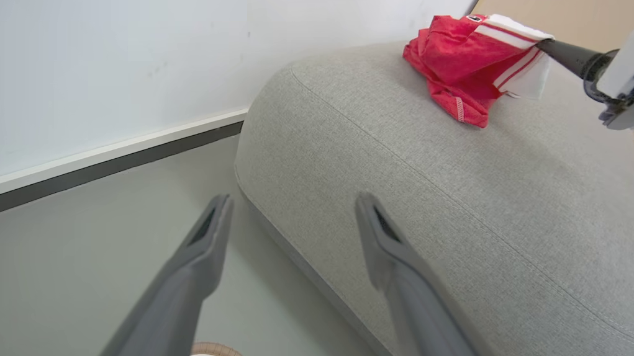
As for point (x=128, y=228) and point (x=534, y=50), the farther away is point (x=128, y=228).
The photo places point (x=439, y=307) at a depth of 0.07 m.
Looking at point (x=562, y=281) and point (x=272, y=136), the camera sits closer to point (x=562, y=281).
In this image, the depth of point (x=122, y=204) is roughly 0.53 m.
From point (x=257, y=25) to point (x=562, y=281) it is 0.62 m.
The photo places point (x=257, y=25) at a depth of 0.61 m.
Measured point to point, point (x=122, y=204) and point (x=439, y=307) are 0.61 m apart.
